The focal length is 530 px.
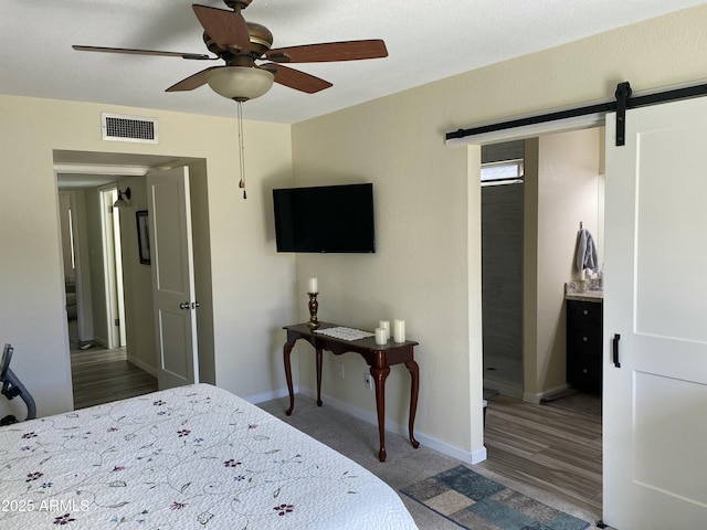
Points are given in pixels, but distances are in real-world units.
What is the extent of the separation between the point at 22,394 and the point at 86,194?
14.7ft

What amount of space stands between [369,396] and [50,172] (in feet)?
9.09

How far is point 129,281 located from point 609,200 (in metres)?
5.05

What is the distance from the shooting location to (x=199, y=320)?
14.9ft

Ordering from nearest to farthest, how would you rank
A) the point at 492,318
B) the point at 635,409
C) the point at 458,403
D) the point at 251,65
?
the point at 251,65
the point at 635,409
the point at 458,403
the point at 492,318

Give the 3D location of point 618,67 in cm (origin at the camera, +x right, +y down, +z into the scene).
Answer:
(124, -92, 246)

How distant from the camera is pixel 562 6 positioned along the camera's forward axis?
2.19 metres

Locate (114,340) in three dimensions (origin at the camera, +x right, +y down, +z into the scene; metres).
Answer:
(-3.15, 1.00, 6.91)

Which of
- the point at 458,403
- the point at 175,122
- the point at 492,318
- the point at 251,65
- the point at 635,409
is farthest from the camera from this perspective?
the point at 492,318

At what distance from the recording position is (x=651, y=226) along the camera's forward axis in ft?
7.70

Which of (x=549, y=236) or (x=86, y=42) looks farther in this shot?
(x=549, y=236)

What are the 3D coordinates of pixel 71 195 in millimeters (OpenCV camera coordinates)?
(-3803, -930, 7082)

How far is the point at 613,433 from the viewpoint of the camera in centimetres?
254

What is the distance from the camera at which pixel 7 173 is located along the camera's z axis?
11.2ft

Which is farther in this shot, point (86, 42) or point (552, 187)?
point (552, 187)

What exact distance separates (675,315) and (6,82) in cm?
375

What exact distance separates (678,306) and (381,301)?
2.02 metres

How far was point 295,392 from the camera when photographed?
15.8ft

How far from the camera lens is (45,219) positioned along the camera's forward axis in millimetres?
3541

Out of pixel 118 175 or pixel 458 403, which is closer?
pixel 458 403

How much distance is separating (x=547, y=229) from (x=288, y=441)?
3059 mm

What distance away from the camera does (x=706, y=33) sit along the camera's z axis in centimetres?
217

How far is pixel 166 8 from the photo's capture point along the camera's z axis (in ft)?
6.86
